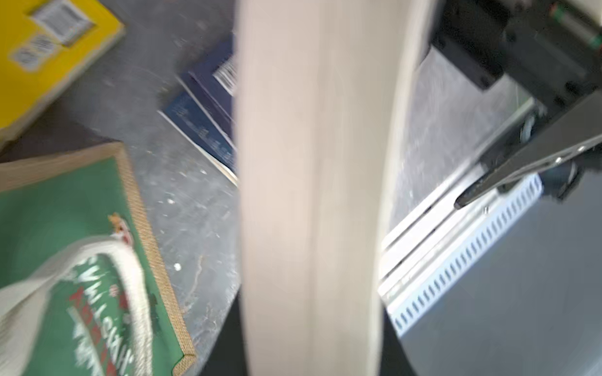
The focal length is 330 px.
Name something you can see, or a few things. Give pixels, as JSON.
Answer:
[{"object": "canvas bag", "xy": [63, 299]}]

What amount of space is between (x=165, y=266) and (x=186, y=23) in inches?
10.08

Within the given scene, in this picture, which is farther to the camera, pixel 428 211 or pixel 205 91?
pixel 428 211

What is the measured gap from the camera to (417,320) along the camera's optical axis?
17.87 inches

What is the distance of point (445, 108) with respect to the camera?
45.8 centimetres

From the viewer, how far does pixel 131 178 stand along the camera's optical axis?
0.341 metres

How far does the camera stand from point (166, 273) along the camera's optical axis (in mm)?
357

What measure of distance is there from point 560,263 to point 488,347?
18.0cm

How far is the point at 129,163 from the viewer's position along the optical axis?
1.128ft

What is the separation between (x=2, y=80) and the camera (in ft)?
0.948

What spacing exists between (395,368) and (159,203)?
343 millimetres

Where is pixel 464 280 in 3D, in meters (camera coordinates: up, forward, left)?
(-0.126, 0.481, -0.239)

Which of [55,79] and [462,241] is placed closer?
[55,79]

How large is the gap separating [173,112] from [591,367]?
0.735m

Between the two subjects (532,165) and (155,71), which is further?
(155,71)

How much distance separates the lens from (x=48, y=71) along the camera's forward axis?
30.1cm

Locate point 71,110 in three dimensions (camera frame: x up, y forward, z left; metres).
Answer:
(0.074, 0.327, 0.230)

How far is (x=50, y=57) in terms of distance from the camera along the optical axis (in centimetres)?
30.1
